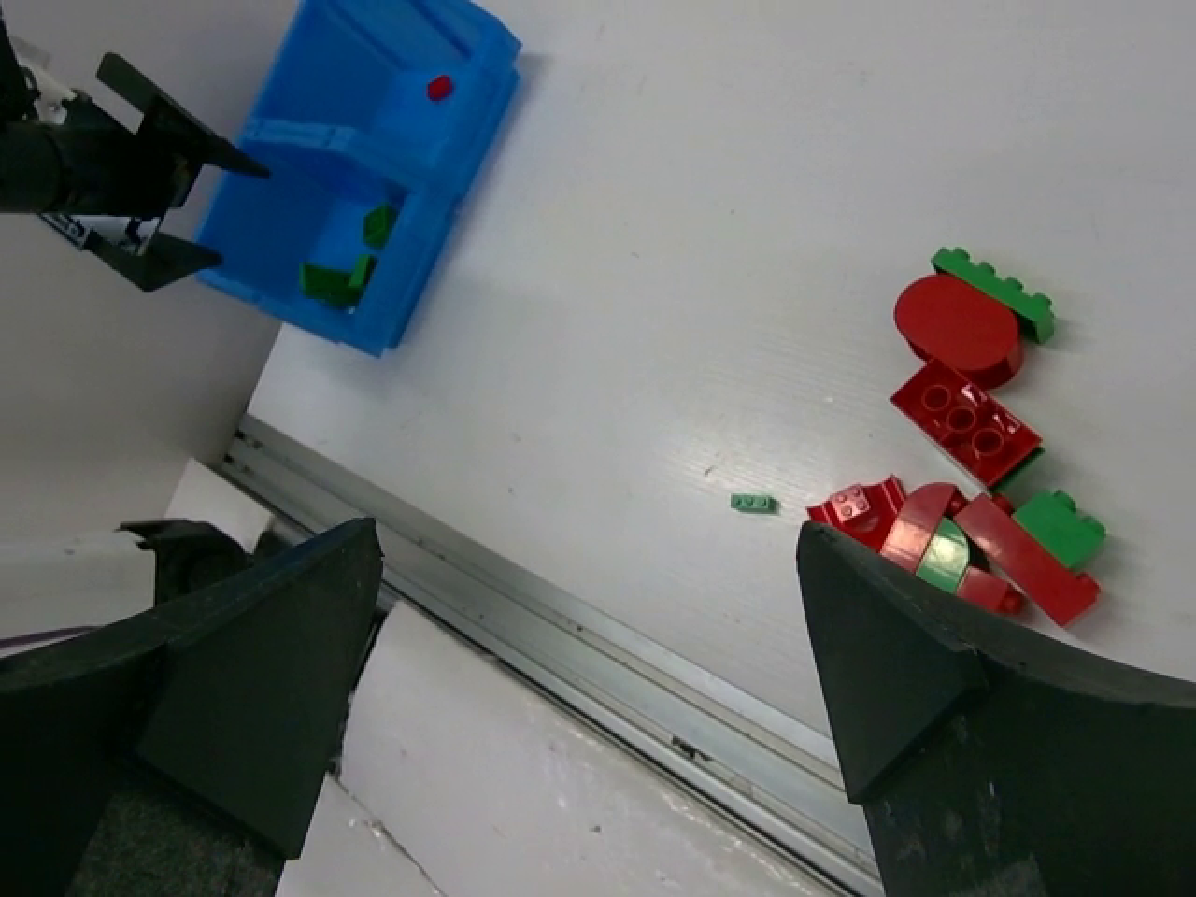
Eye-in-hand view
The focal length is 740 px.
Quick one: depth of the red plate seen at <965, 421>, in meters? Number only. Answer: 0.344
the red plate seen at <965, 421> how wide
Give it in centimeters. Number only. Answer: 3.1
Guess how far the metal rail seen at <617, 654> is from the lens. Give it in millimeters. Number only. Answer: 464
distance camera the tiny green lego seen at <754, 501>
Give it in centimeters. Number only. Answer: 42.8
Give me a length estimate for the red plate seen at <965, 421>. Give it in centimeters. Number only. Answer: 6.6
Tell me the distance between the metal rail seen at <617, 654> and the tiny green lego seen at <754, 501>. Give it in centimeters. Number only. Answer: 13.3
